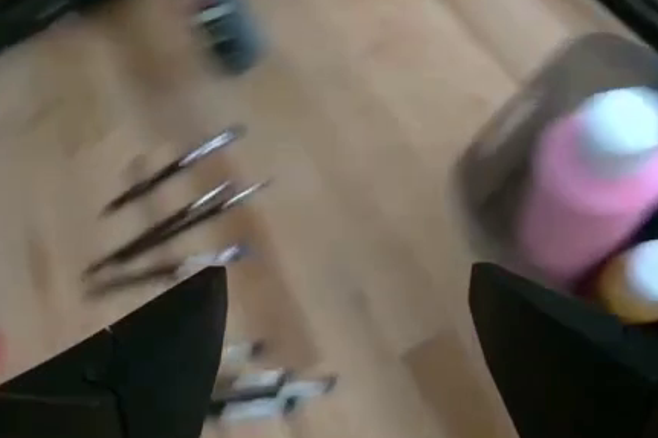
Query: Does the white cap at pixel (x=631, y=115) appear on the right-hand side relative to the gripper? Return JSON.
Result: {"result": true}
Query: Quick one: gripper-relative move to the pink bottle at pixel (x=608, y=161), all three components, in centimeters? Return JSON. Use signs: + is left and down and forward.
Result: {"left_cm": -10.2, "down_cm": -0.3, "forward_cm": 8.4}
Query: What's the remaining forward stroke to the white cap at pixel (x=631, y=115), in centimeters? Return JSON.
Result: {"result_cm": 8.1}
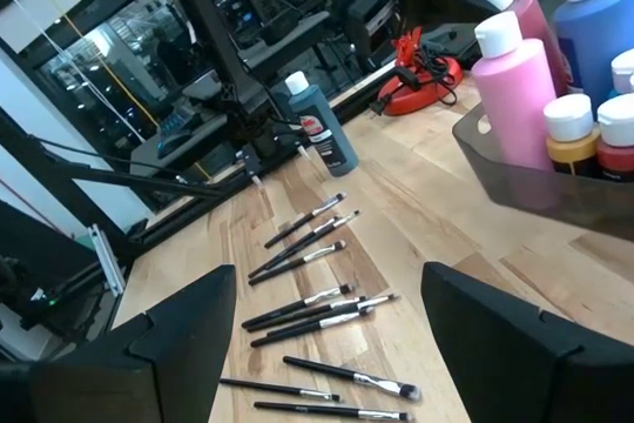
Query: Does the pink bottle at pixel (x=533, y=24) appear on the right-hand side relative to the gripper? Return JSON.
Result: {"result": true}
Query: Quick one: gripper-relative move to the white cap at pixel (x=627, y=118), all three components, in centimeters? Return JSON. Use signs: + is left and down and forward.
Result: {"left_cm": -18.5, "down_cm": -2.9, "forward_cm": 13.6}
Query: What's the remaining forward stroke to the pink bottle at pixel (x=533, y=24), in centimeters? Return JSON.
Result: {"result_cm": 22.8}
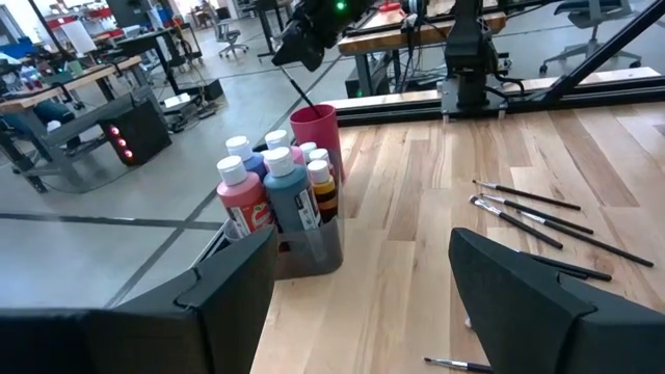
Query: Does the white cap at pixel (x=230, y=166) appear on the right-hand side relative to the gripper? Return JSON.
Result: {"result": false}
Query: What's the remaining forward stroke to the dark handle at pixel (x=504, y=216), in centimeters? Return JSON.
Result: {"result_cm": 30.5}
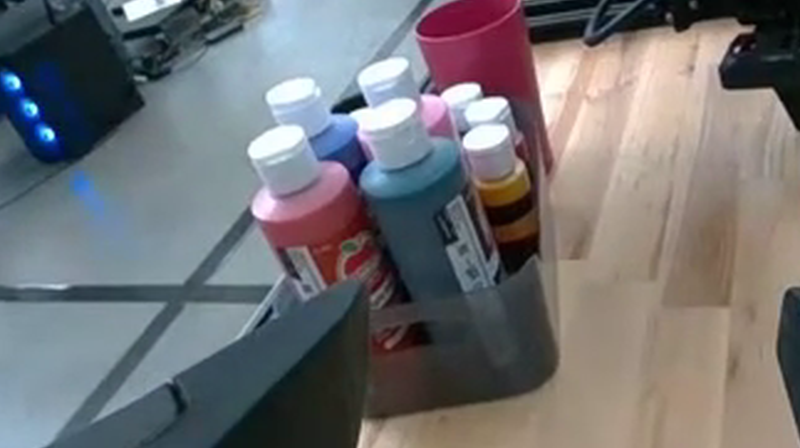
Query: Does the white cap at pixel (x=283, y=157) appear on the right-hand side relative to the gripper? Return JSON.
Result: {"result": false}
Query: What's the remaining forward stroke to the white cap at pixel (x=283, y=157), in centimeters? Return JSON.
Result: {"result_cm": 25.1}
